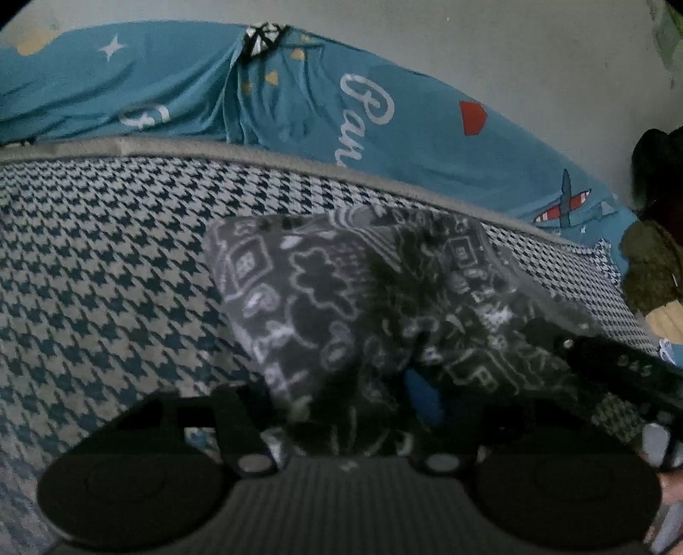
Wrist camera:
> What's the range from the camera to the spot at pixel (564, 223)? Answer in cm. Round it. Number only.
59
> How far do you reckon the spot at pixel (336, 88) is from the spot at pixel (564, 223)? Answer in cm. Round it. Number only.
57
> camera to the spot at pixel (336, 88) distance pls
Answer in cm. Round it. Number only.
35
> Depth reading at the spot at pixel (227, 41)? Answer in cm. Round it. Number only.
28
